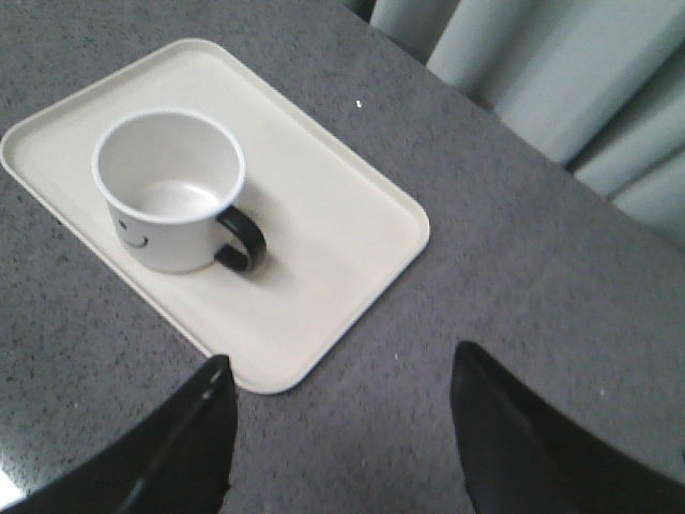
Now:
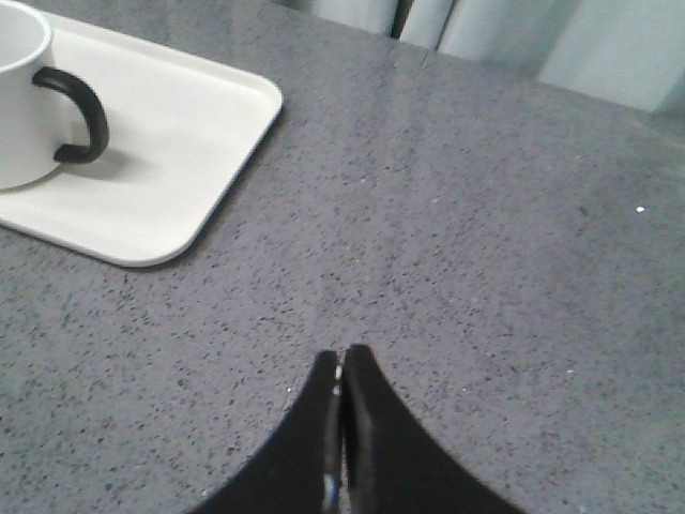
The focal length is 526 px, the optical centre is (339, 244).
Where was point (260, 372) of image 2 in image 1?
out of view
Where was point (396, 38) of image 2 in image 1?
[572, 172]
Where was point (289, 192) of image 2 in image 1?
[401, 342]
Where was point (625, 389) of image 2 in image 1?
out of view
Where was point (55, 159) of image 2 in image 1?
[217, 255]
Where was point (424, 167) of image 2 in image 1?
[540, 352]
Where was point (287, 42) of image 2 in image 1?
[459, 151]
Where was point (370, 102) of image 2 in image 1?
[515, 252]
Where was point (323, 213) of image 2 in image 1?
[424, 378]
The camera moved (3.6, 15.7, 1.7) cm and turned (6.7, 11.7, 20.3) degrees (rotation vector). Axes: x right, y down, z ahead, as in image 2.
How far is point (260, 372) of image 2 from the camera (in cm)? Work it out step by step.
In image 1: out of view, so can't triangulate
Depth by eye ≈ 29.3 cm
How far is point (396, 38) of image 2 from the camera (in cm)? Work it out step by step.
In image 1: (572, 172)
Lens distortion: small
With the camera's turn undone = (572, 172) rotated by (-6.7, -11.7, -20.3) degrees = (427, 183)
Shift in y = 183 - 38 = 145 px
Pixels from centre = 183 - 244 = -61 px
Depth = (focal length * move down - pixels from centre * move ahead) / shift = (526 * 15.7 - (-61) * 1.7) / 145 = (8258.2 - (-103.7)) / 145 = 8361.9 / 145 = 57.7 cm
